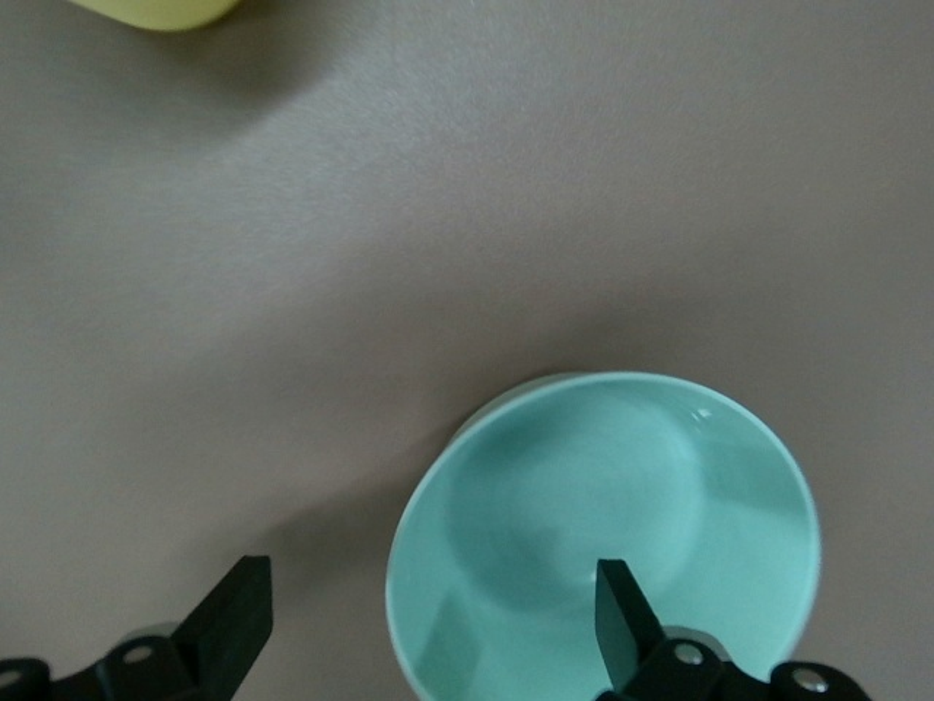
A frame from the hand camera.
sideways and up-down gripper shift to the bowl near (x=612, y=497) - 0.06 metres to the right; 0.01 metres up
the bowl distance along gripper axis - 0.03 metres
